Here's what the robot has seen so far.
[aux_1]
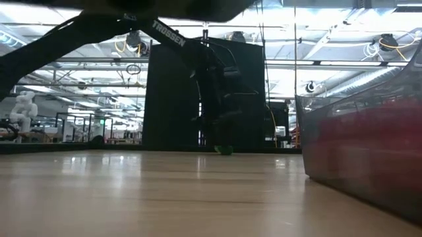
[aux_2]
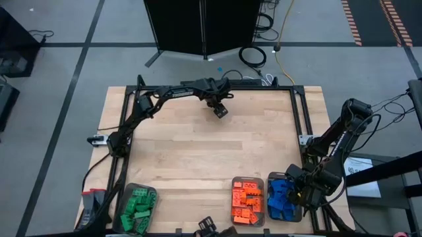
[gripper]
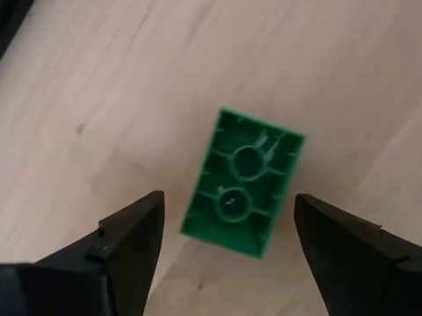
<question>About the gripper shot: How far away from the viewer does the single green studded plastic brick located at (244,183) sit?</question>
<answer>I'd estimate 0.116 meters.</answer>
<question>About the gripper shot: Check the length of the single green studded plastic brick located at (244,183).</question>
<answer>Around 0.054 meters long.</answer>
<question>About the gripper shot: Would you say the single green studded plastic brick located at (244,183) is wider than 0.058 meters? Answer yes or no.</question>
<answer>No</answer>
